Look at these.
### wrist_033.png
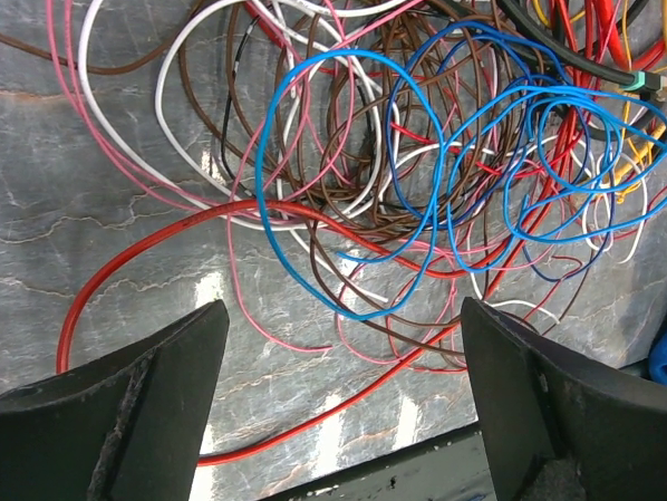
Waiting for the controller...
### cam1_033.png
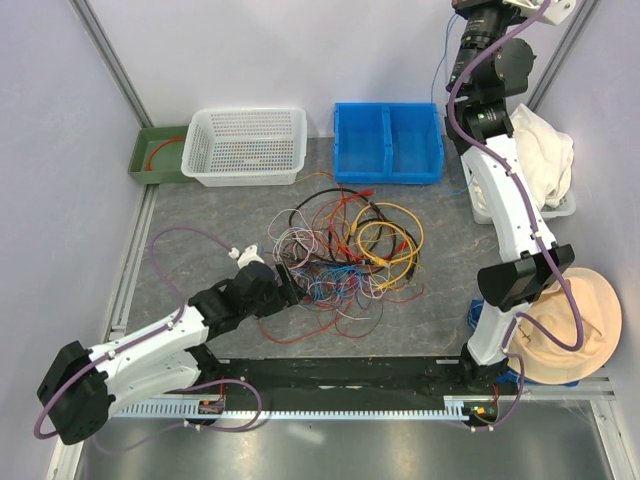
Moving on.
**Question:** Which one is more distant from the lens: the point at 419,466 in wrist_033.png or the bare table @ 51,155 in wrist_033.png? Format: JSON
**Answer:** {"value": "point at 419,466 in wrist_033.png"}

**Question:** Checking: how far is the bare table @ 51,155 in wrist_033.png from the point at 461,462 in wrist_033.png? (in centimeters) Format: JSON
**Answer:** {"value_cm": 30.4}

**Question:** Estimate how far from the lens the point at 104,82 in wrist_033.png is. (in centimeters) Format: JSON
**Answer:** {"value_cm": 13.9}

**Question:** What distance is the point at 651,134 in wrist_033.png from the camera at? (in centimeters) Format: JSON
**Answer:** {"value_cm": 31.1}

